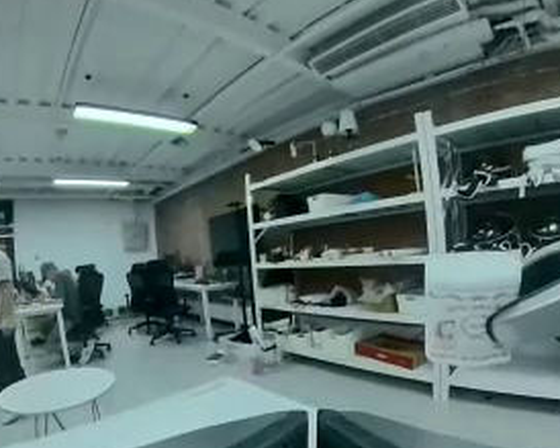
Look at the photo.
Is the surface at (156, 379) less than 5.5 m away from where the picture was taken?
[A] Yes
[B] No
[A]
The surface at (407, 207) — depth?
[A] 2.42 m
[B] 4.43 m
[A]
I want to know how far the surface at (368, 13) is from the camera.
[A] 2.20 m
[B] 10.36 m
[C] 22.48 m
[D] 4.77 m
[A]
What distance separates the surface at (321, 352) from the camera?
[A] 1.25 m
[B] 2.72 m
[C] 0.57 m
[B]
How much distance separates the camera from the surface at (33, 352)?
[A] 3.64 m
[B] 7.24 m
[A]
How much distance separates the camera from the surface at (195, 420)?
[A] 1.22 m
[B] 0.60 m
[B]
